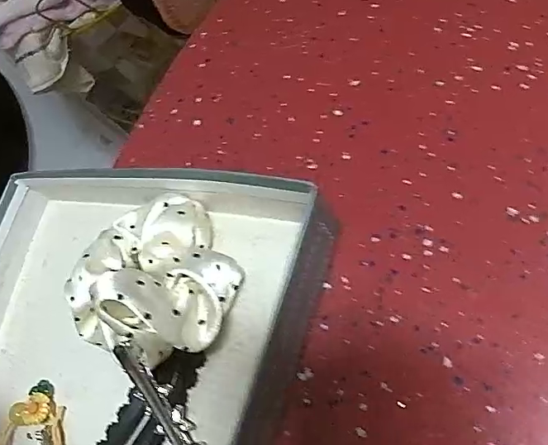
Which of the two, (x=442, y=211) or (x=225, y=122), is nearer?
(x=442, y=211)

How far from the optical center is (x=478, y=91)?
230 millimetres

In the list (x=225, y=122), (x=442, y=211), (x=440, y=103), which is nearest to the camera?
(x=442, y=211)

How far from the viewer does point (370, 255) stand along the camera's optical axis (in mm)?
214

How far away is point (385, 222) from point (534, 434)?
0.106 m

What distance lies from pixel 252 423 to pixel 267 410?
0.011 m

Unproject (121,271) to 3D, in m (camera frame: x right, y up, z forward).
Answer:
(-0.058, -0.017, 0.190)

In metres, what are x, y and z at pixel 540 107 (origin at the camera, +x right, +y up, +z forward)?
(0.123, 0.062, 0.213)

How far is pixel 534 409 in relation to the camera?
15.9cm

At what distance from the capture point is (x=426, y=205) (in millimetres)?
214

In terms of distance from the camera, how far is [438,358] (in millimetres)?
183

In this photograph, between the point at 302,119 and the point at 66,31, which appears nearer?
the point at 302,119

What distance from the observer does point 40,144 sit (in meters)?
0.928

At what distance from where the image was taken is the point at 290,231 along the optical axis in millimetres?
232

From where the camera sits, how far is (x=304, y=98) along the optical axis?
270 millimetres

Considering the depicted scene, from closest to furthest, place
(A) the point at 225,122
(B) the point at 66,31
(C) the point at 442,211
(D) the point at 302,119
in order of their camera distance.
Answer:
1. (C) the point at 442,211
2. (D) the point at 302,119
3. (A) the point at 225,122
4. (B) the point at 66,31

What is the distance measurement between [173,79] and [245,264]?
6.06 inches

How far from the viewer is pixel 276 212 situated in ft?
0.755

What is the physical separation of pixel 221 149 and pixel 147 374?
5.14 inches

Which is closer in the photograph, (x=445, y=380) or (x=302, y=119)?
(x=445, y=380)

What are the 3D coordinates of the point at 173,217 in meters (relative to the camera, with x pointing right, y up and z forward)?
(-0.044, 0.003, 0.226)

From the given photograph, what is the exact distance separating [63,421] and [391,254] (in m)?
0.184

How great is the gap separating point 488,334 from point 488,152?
3.26 inches
